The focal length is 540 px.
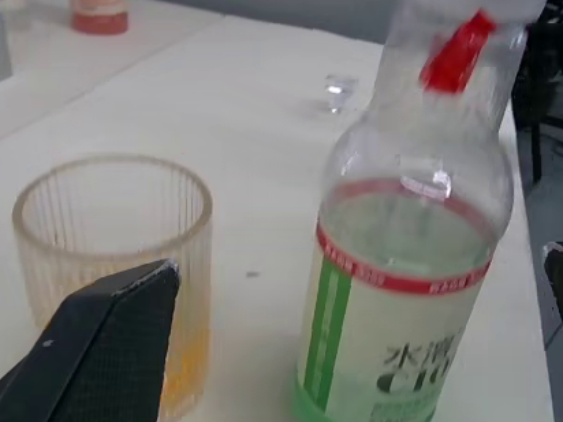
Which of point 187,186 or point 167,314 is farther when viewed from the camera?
point 187,186

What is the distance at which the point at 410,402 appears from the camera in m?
0.195

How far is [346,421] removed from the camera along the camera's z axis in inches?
7.97

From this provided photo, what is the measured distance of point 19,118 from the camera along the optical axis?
0.449 m

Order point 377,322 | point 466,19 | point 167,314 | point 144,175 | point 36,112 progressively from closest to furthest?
point 167,314 < point 466,19 < point 377,322 < point 144,175 < point 36,112

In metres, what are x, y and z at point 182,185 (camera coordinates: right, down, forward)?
(-0.040, -0.010, 0.221)

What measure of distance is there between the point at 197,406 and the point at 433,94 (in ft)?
0.544

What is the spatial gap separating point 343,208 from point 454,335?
6.3 centimetres

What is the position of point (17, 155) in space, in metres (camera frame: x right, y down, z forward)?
(-0.192, -0.041, 0.400)

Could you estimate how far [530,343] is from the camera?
279mm

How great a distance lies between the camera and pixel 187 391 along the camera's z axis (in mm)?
225

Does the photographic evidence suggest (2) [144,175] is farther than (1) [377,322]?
Yes

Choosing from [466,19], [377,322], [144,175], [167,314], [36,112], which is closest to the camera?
[167,314]

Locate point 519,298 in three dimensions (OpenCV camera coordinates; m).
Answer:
(0.141, 0.052, 0.309)

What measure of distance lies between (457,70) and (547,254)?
68 millimetres

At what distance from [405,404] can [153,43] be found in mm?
548

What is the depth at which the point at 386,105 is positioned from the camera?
0.162 meters

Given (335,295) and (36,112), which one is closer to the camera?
(335,295)

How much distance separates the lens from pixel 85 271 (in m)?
0.178

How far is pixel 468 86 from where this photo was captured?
5.78 inches

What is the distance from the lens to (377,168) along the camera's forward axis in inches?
6.34

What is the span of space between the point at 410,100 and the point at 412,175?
22mm

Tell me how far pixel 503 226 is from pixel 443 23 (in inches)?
2.60
